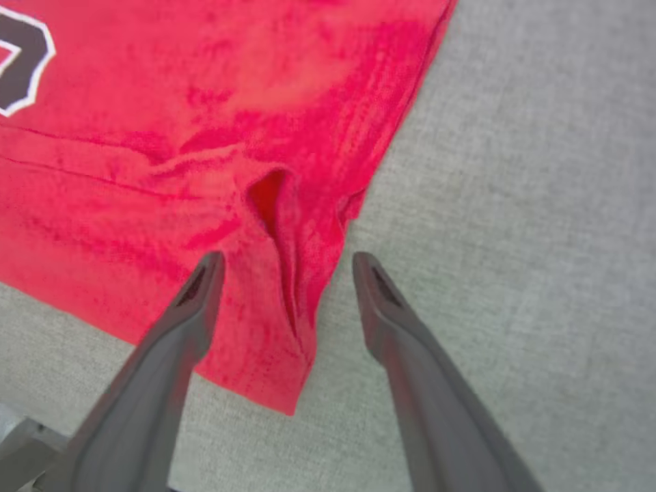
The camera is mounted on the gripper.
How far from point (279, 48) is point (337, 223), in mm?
70 millimetres
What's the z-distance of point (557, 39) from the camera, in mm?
131 millimetres
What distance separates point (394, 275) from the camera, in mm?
128 millimetres
